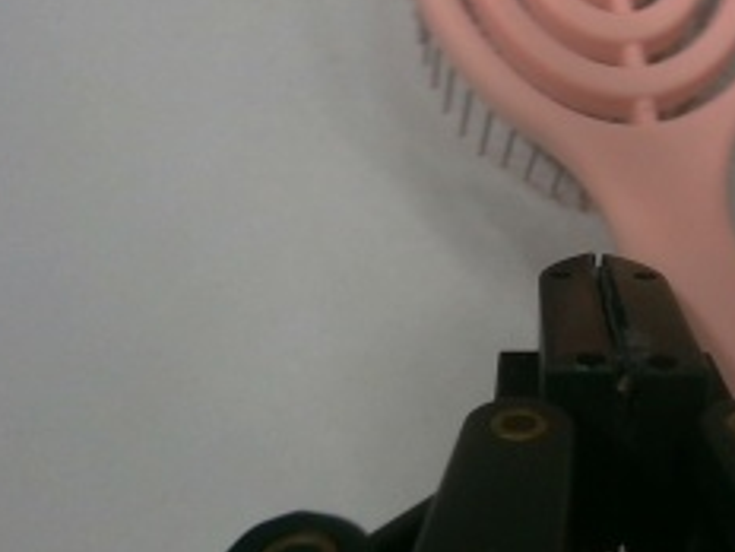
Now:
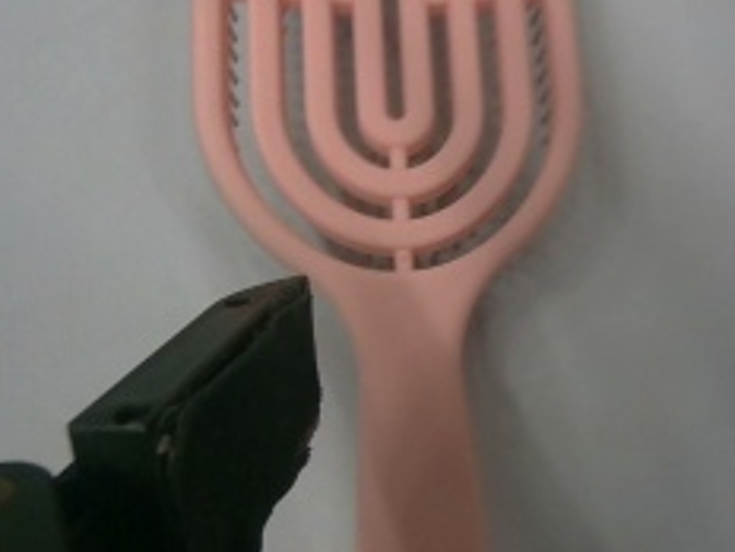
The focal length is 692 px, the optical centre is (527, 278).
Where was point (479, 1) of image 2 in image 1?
out of view
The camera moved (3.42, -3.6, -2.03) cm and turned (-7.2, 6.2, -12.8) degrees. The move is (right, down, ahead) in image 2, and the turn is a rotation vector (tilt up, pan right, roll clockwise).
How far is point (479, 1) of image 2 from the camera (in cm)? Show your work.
In image 1: out of view, so can't triangulate
Depth by eye ~ 13.6 cm
